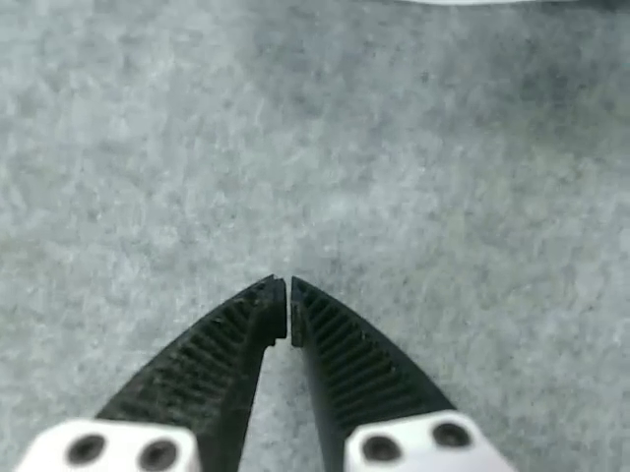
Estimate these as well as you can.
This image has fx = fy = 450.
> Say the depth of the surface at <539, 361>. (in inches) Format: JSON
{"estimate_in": 5.5}
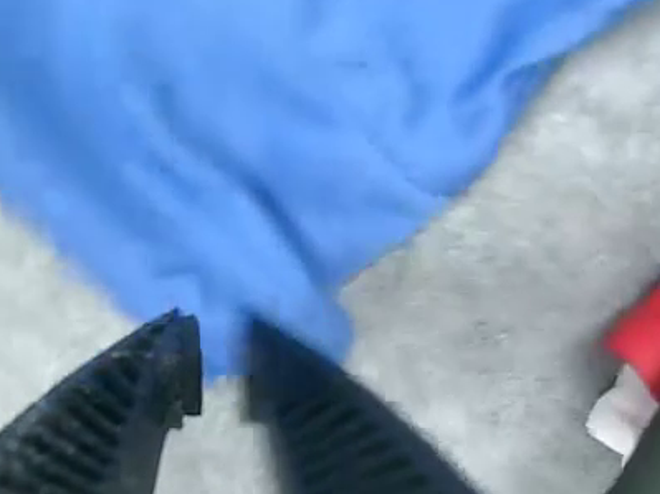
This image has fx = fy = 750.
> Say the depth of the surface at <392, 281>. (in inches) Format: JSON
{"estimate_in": 7.0}
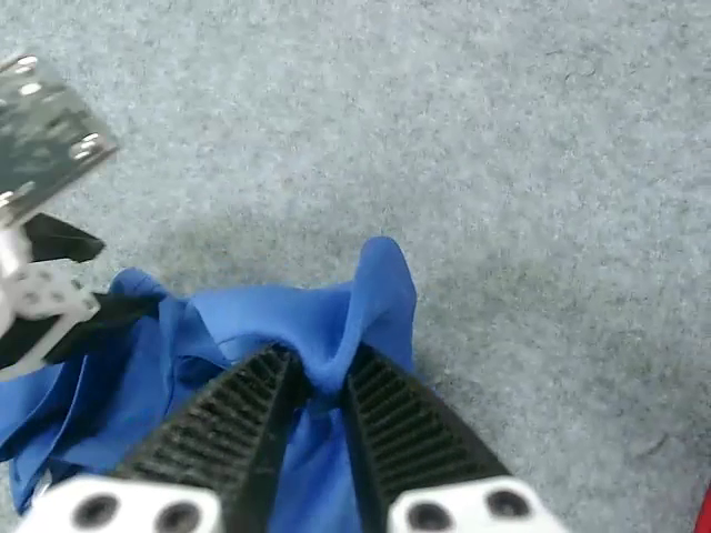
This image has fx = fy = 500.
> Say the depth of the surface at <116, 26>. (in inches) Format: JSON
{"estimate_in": 12.8}
